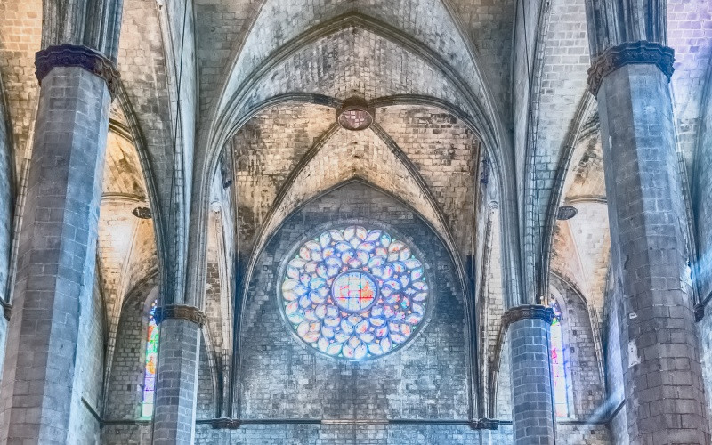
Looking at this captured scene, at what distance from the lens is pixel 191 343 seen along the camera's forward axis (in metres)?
20.9

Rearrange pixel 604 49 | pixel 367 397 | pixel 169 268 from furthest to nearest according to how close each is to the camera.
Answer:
1. pixel 367 397
2. pixel 169 268
3. pixel 604 49

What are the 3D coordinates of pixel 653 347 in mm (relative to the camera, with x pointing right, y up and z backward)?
(3437, -1444, -12281)

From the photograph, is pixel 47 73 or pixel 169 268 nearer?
pixel 47 73

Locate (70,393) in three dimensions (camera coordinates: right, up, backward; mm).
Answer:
(-3423, -2056, -12766)

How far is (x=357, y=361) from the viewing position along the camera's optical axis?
94.5ft

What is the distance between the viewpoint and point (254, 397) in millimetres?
28297

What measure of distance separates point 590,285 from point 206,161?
38.9ft

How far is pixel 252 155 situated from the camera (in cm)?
2877

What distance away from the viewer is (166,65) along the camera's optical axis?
20625 millimetres

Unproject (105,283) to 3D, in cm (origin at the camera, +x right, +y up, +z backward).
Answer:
(-682, -166, -2895)

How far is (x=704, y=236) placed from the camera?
21.3m

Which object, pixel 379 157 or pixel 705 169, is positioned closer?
pixel 705 169

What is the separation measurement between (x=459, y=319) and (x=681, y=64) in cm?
1062

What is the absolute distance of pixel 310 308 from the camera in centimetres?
2981

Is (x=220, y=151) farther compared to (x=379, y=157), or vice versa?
(x=379, y=157)

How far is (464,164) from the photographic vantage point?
1139 inches

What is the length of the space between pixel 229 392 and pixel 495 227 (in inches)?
325

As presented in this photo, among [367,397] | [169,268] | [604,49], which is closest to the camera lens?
[604,49]

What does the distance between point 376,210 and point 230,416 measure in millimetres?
7323

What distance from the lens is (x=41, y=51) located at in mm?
14609

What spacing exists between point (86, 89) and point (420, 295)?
16877mm

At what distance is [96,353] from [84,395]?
77.9 inches
